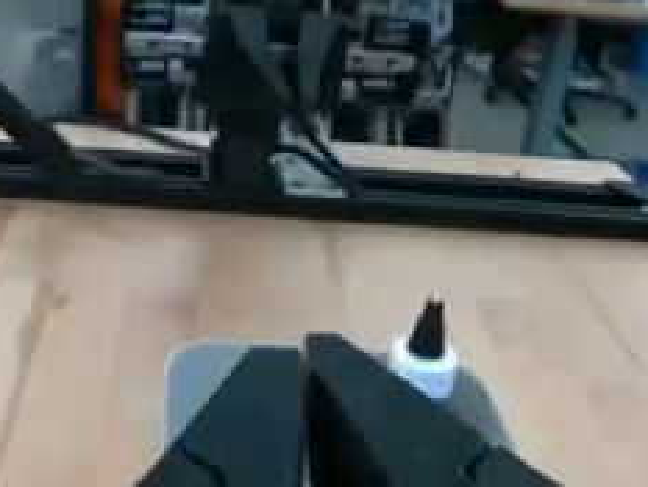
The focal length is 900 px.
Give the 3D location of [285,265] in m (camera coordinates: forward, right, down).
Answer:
(0.644, -0.030, 0.016)

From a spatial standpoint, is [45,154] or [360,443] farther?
[45,154]

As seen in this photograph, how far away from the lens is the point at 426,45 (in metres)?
0.541

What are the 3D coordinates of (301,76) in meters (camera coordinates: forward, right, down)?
(0.478, -0.013, -0.088)

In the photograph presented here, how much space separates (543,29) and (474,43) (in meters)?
0.195

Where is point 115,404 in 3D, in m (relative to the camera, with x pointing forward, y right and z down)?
(0.476, -0.112, 0.086)

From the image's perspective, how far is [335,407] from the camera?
85 mm

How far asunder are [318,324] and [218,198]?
16.9 centimetres

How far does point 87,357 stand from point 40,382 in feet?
0.111

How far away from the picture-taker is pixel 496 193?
777mm

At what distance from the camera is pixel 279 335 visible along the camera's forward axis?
0.560 meters

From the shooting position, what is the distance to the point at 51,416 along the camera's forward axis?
459 millimetres

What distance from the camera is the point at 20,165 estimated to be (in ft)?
2.335

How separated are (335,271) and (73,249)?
0.607 feet

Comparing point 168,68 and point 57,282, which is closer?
point 168,68

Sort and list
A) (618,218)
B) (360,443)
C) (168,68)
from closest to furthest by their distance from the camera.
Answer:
(360,443)
(168,68)
(618,218)

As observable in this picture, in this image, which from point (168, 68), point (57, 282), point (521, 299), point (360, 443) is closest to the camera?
point (360, 443)

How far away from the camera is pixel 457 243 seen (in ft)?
2.345

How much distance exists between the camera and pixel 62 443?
44.3 cm

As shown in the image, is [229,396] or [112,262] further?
[112,262]

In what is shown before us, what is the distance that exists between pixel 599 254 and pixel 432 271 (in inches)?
5.81

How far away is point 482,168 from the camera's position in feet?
2.820

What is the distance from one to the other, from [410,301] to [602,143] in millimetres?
2852
